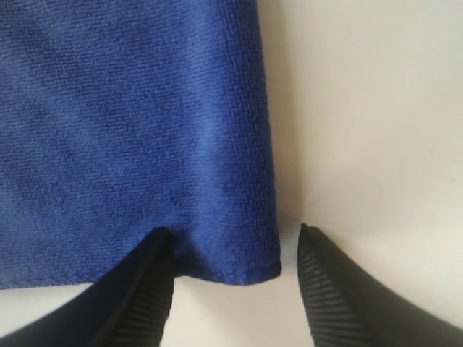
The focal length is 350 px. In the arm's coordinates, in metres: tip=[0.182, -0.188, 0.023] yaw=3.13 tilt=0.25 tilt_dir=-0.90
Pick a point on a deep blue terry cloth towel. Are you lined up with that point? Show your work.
Deep blue terry cloth towel: at (135, 131)
Where the gripper would land: (235, 252)
Error right in the image ≈ -0.033 m
Error up in the image ≈ 0.041 m
Image right, in the arm's axes = (cos(yaw), sin(yaw)) = (cos(3.13), sin(3.13)) = (-1.000, 0.012)
Image up, in the arm's axes = (-sin(yaw), cos(yaw)) = (-0.012, -1.000)
Move = error right × image right + error up × image up = -0.033 × (-1.000, 0.012) + 0.041 × (-0.012, -1.000) = (0.033, -0.041) m
Goal = tip + move = (0.182, -0.188) + (0.033, -0.041) = (0.215, -0.229) m
Distance to move = √(0.033² + (-0.041)²) = 0.053 m
Lined up (within 0.02 m)? 0.053 ≥ 0.02, so no
